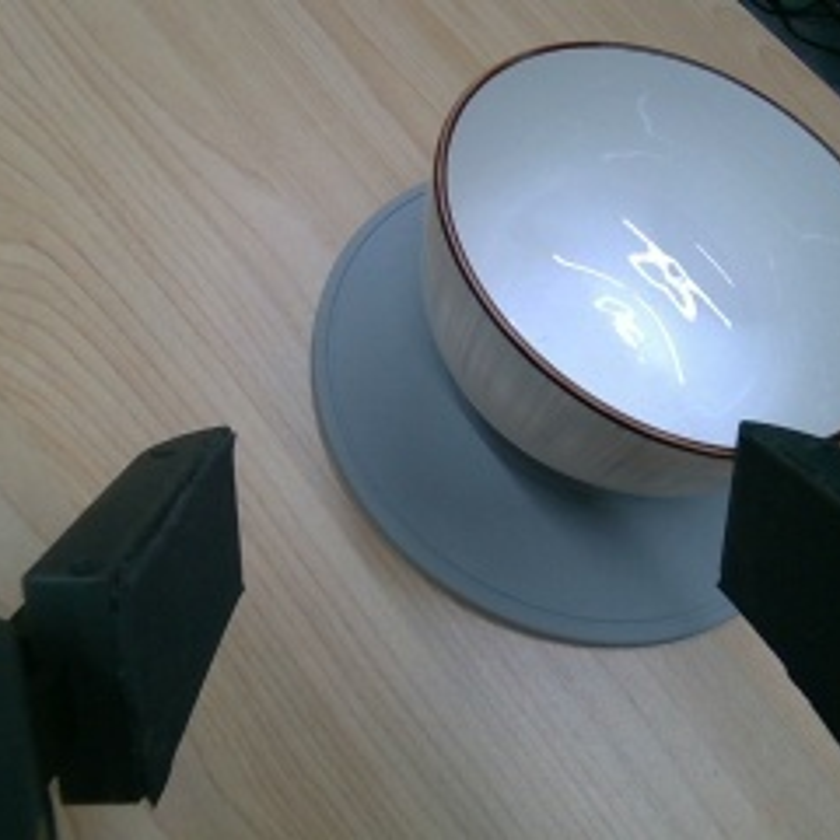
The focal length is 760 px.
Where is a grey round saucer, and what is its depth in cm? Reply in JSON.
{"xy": [470, 509], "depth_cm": 20.2}
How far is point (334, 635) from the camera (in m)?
0.185
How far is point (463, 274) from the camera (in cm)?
15.2
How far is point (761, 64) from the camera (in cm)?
33.2
